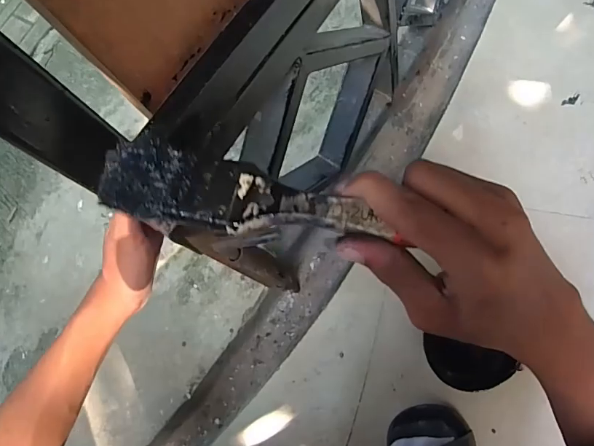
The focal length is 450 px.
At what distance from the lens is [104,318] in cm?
33.1

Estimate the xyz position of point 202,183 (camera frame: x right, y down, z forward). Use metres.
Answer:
(-0.046, -0.019, 0.213)

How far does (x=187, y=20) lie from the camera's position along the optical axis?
250 millimetres

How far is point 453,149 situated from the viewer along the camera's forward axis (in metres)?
0.634

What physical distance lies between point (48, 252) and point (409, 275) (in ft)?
2.964

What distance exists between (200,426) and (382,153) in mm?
531

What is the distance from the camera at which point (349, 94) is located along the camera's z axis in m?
0.536

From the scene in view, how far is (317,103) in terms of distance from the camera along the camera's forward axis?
29.83 inches

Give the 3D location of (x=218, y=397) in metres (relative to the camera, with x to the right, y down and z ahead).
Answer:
(-0.115, 0.281, 0.674)

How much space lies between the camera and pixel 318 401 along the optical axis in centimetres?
58.6

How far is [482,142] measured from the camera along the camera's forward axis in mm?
629

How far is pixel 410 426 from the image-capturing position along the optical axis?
1.747ft

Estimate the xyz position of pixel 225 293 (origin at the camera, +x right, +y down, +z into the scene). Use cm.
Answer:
(-10.8, 10.9, 68.5)

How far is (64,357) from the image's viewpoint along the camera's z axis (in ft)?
1.016
